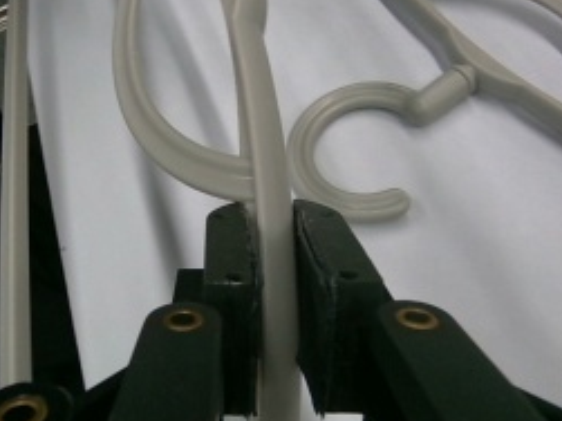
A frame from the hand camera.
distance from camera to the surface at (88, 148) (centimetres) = 22.1
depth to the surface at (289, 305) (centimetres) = 9.3
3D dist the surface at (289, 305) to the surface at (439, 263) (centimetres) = 10.4
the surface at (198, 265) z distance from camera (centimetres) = 19.1
